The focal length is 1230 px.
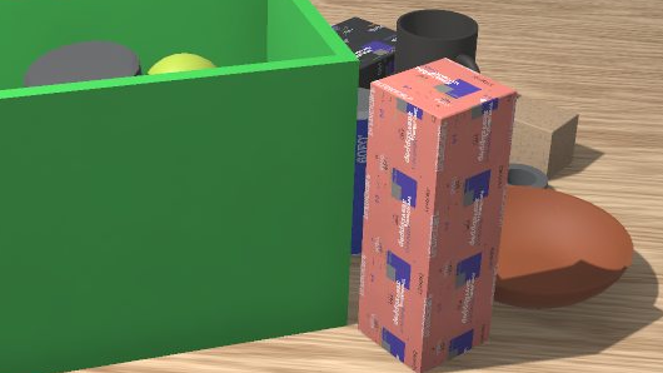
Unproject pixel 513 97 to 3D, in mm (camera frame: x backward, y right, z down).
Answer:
(-825, 122, -60)

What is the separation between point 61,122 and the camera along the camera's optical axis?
781 millimetres

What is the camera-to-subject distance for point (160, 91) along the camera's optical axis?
79.3 cm

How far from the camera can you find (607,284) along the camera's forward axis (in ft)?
3.053

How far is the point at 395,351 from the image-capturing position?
2.957ft

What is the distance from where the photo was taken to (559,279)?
3.263 ft

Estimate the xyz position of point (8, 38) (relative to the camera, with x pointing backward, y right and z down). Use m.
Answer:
(-0.938, -0.250, -0.114)

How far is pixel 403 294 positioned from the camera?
87.3 cm

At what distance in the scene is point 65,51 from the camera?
90.5 cm

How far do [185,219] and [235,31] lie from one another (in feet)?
0.698

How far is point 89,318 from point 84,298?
18 mm

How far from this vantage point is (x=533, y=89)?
4.325 ft

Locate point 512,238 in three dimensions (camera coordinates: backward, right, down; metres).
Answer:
(-1.041, 0.152, 0.044)

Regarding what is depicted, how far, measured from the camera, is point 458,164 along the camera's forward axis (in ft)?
2.678

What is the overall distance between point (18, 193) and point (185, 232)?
0.120m

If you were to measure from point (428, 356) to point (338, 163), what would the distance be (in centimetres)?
15.3
